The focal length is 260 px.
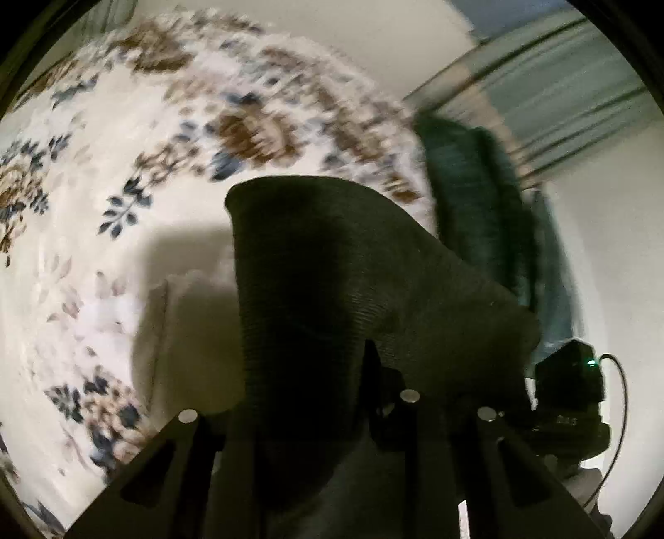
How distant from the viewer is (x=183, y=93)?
0.268m

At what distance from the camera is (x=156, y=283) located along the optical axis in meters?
0.200

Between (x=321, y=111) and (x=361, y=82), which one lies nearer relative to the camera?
(x=321, y=111)

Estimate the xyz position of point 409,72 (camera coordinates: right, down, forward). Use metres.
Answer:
(0.321, -0.890, 0.792)

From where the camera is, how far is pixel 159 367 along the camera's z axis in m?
0.177

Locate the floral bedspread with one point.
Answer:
(125, 174)

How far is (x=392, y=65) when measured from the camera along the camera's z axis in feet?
2.538

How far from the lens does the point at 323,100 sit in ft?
1.578

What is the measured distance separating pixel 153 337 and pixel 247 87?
443 millimetres

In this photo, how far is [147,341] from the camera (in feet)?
0.587

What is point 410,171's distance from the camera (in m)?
0.605

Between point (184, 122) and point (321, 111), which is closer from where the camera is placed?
point (184, 122)

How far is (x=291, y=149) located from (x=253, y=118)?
8.8 centimetres

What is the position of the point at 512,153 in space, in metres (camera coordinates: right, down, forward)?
(0.936, -0.658, 0.971)

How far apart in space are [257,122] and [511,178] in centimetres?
61.3

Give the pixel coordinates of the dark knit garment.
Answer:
(332, 265)

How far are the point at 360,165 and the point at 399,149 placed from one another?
0.232m

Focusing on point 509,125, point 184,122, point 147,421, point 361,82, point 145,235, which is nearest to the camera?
point 147,421

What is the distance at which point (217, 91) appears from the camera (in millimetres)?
309
